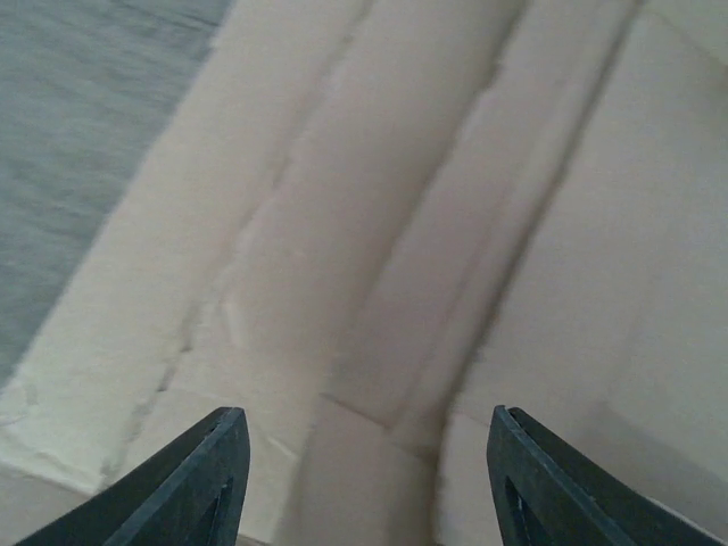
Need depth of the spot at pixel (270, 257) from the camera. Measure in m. 0.166 m
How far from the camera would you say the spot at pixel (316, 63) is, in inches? 7.7 in
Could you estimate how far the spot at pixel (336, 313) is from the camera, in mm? 163 mm
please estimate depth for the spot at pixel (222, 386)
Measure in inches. 6.1 in
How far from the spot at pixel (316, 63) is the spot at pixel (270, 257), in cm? 9.4 cm
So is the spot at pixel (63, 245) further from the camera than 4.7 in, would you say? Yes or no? Yes
